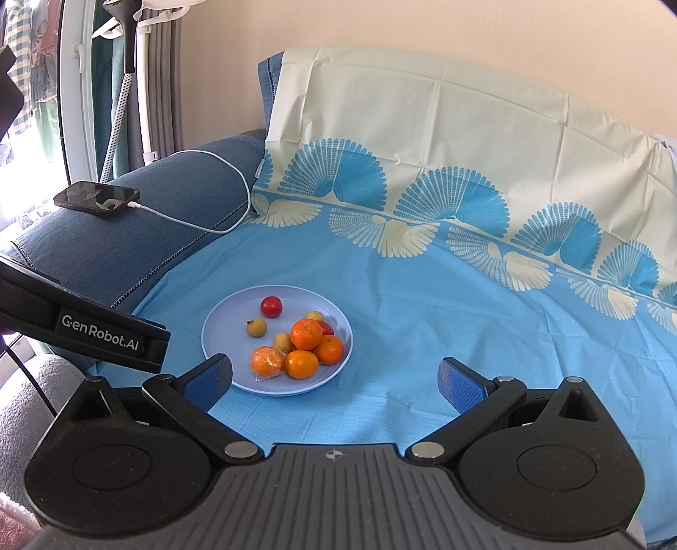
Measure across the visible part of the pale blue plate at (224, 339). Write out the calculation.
True size ≈ 19.6 cm
Edges: (201, 341), (354, 341)
Size in the image = 354 - 201 = 153 px
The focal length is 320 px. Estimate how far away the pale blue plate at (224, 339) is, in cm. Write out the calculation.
Depth = focal length · true size / size in the image = 320 · 19.6 / 153 = 41.0 cm
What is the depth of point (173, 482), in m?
0.045
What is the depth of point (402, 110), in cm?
62.7
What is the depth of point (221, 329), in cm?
40.8
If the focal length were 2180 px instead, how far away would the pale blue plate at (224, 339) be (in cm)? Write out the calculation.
Depth = focal length · true size / size in the image = 2180 · 19.6 / 153 = 279.3 cm
